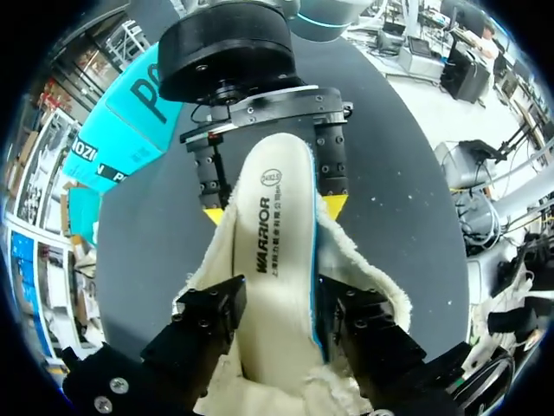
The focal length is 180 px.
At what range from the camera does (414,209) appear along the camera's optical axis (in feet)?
0.51

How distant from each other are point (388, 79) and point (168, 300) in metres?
2.00

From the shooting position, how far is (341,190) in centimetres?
13.2

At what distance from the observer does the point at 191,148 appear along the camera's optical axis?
131 mm

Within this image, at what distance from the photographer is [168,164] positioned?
236 millimetres

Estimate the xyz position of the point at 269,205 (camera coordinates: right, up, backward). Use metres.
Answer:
(-0.008, 0.005, -0.126)

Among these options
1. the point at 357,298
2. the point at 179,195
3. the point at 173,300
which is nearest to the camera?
the point at 357,298

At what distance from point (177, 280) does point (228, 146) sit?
7.08 inches

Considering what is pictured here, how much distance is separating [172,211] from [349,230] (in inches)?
8.33

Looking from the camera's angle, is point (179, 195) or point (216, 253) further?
point (179, 195)

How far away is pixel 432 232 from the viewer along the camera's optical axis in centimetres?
14.6

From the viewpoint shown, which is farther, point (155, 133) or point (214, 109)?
point (155, 133)

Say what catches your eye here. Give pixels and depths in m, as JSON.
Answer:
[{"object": "insole", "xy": [277, 251], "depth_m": 0.116}]

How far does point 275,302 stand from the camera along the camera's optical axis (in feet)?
0.35

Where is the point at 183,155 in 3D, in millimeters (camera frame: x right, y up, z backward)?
(-144, 84, -233)

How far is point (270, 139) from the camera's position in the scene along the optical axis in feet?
0.46

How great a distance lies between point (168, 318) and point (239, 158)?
223 mm

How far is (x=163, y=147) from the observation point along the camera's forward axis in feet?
0.80
